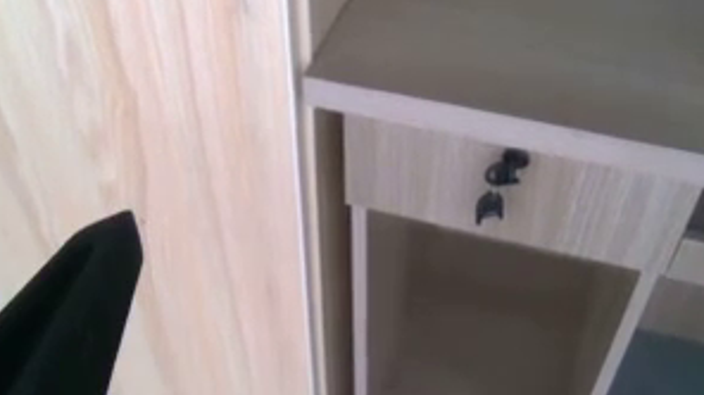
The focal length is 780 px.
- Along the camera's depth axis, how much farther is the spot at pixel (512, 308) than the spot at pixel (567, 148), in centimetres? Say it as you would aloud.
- fifty-three centimetres
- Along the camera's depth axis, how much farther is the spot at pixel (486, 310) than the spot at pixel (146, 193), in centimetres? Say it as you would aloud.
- thirty-six centimetres
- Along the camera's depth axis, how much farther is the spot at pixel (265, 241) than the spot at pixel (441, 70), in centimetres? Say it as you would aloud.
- thirteen centimetres
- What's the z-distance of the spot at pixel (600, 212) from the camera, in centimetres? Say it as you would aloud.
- sixty-two centimetres
